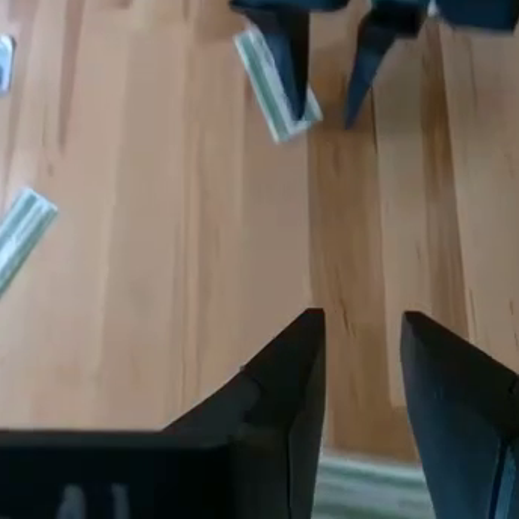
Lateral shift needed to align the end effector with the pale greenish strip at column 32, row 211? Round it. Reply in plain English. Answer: The lateral move that lines the hand up with the pale greenish strip at column 32, row 211 is 22 cm left.
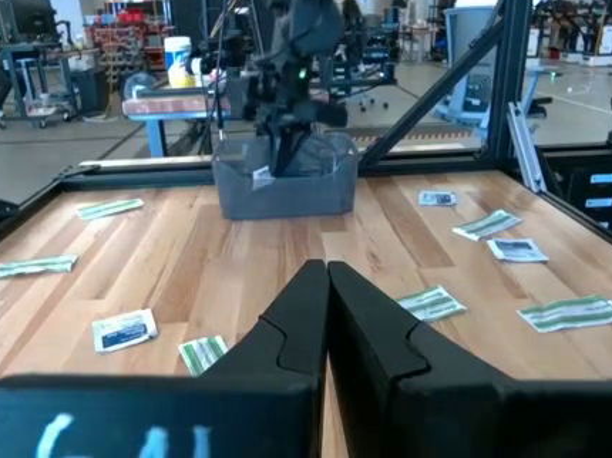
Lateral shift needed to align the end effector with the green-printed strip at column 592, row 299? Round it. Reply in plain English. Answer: The lateral move that lines the hand up with the green-printed strip at column 592, row 299 is 27 cm right.
